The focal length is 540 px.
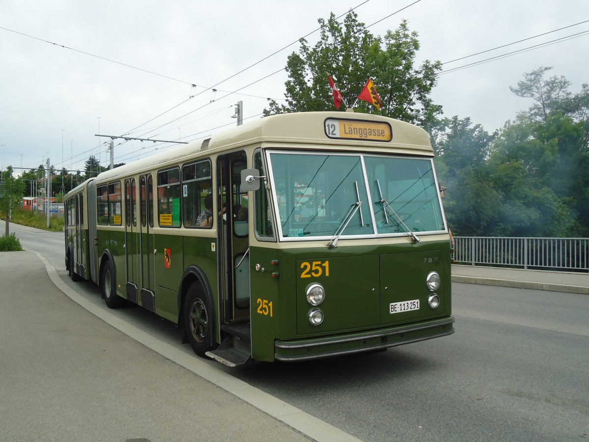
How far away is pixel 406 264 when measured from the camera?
568cm

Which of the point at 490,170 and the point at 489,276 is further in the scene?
the point at 490,170

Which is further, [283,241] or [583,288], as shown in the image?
[583,288]

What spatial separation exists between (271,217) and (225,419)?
186 centimetres

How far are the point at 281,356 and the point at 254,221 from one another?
1346mm

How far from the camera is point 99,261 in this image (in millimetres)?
11492

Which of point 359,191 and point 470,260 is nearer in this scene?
point 359,191

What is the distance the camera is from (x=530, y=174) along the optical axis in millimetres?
39156

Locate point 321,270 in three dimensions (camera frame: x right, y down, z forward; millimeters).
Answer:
(262, 474, 5137)

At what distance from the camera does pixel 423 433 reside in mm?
4188

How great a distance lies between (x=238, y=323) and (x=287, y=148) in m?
2.15

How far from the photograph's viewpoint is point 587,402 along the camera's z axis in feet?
15.9

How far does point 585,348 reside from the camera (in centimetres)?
686

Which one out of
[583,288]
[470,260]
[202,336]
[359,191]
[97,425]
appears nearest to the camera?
[97,425]

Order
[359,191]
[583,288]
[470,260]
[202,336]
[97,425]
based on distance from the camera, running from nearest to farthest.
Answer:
[97,425], [359,191], [202,336], [583,288], [470,260]

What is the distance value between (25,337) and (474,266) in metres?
13.6

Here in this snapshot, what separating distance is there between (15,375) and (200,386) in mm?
2166

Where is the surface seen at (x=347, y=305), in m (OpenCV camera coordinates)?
(0.52, 0.83, 5.27)

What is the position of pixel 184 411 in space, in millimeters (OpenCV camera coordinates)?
(-980, 1700, 4781)

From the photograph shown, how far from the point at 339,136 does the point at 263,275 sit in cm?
164

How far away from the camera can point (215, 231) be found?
620 cm

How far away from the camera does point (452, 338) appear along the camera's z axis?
24.4 feet

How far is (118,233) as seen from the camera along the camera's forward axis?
9.98 metres
